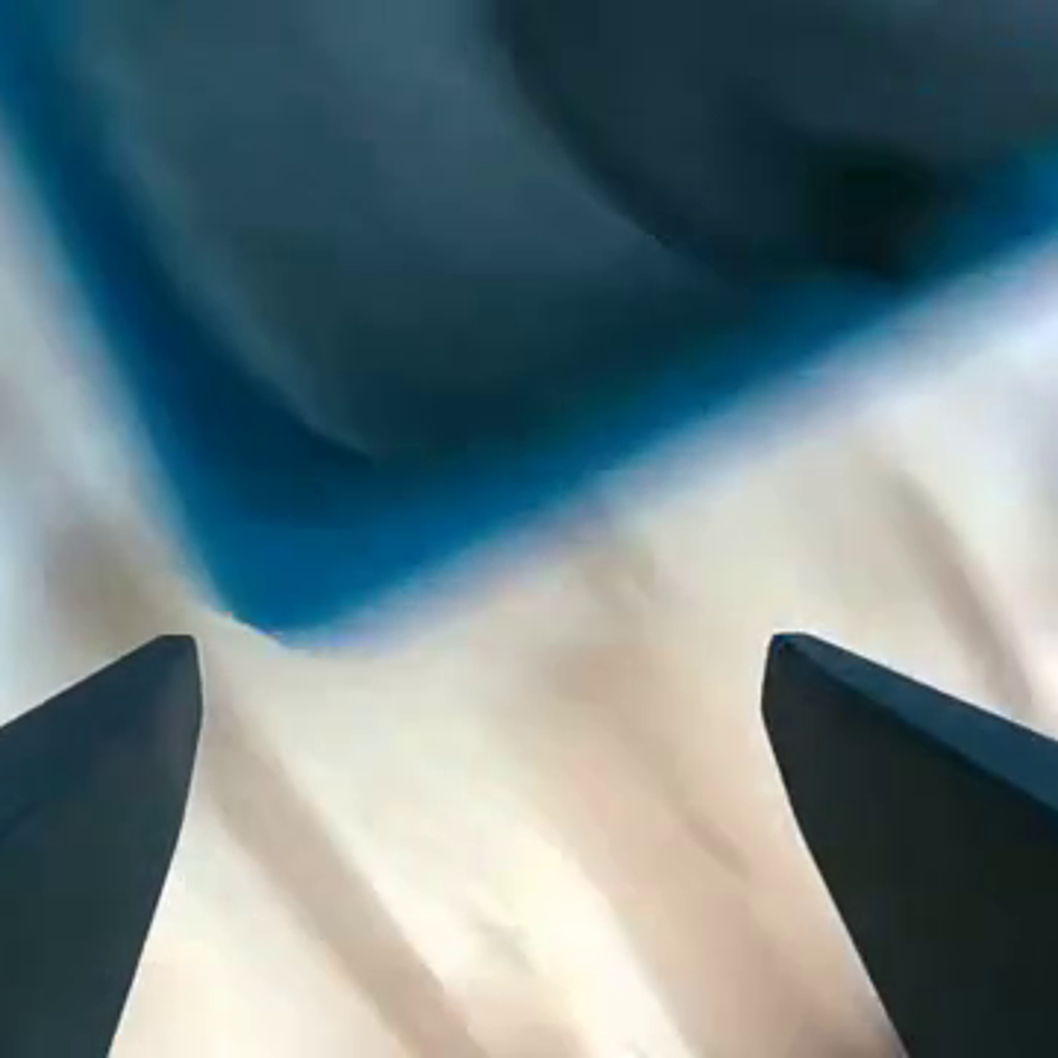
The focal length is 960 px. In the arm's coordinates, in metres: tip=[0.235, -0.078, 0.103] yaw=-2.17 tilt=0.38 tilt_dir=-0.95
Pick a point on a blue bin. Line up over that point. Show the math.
Blue bin: at (312, 527)
Spot straight below the gripper: (396, 610)
Error right in the image ≈ -0.019 m
Error up in the image ≈ 0.019 m
Image right, in the arm's axes = (cos(yaw), sin(yaw)) = (cos(-2.17), sin(-2.17)) = (-0.564, -0.826)
Image up, in the arm's axes = (-sin(yaw), cos(yaw)) = (0.826, -0.564)
Move = error right × image right + error up × image up = -0.019 × (-0.564, -0.826) + 0.019 × (0.826, -0.564) = (0.026, 0.005) m
Target = tip + move = (0.235, -0.078) + (0.026, 0.005) = (0.261, -0.073) m
Length of the move = √(0.026² + 0.005²) = 0.026 m
Lined up already (within 0.02 m)? 0.026 ≥ 0.02, so no
